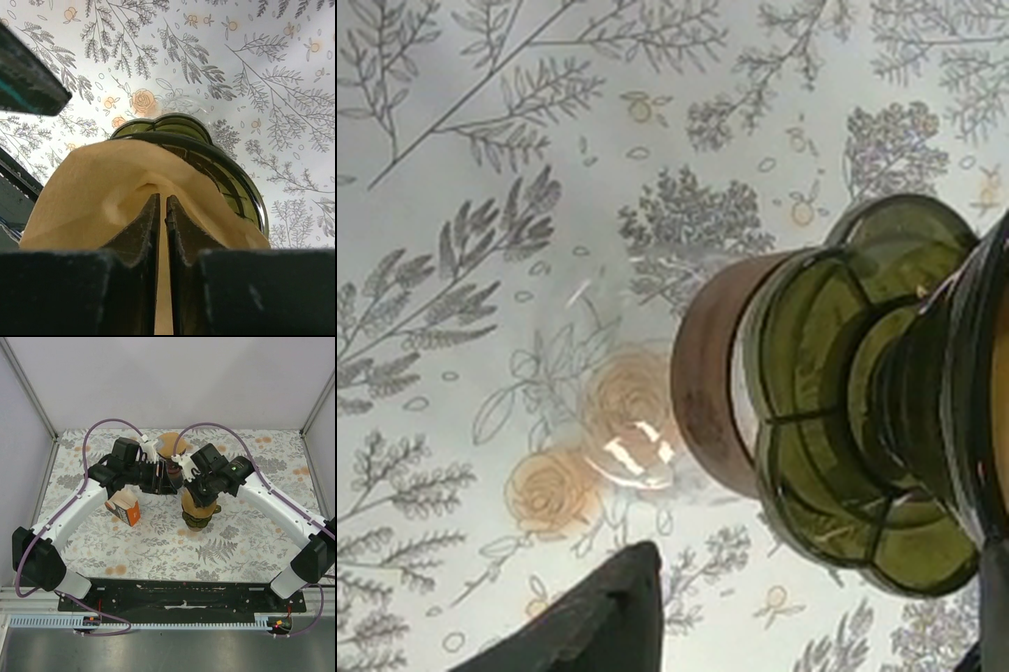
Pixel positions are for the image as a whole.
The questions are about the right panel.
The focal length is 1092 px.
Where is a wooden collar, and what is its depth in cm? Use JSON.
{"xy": [719, 356], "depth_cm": 25.8}
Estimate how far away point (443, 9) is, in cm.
32.7
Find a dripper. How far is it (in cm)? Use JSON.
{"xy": [885, 426], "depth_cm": 23.9}
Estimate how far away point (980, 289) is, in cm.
18.1
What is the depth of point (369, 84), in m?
0.316
